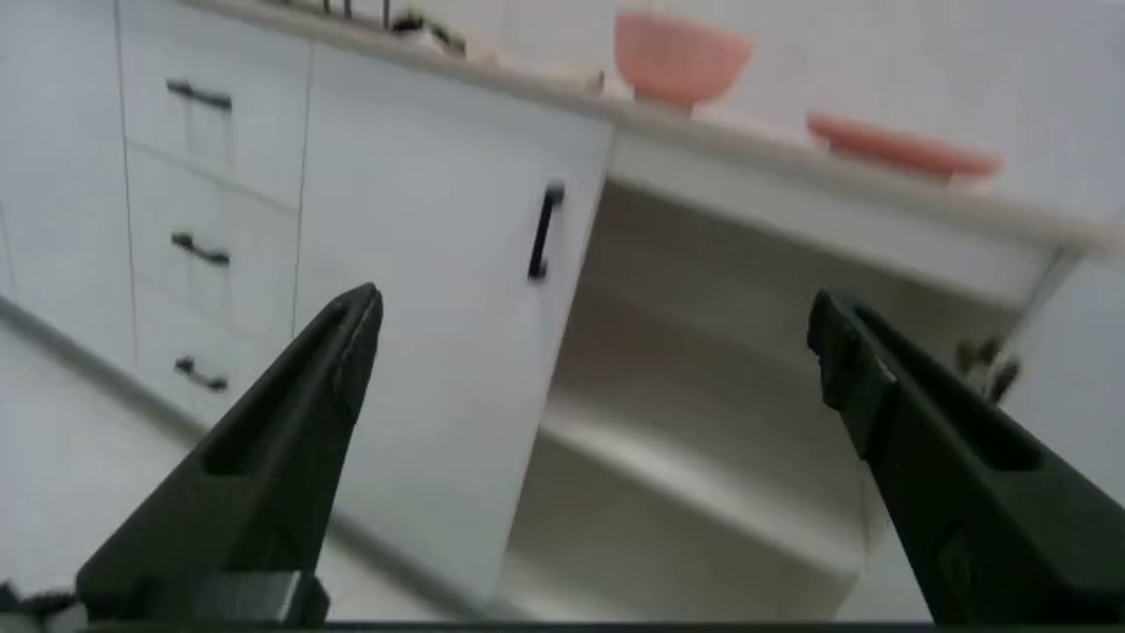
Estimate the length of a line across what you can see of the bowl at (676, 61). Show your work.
Actual size: about 12.4 cm
Opposite edges: (616, 50), (738, 73)
Apparent size = sqrt((738 - 616)^2 + (73 - 50)^2) = 124 px
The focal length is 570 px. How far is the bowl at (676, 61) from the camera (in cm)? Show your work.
Depth = focal length * actual size / apparent size = 570 * 12.4 / 124 = 57.0 cm
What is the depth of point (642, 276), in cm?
104.9
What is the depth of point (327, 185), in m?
0.711
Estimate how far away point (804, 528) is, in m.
0.597
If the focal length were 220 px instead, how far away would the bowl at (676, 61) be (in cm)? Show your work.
Depth = focal length * actual size / apparent size = 220 * 12.4 / 124 = 22.0 cm
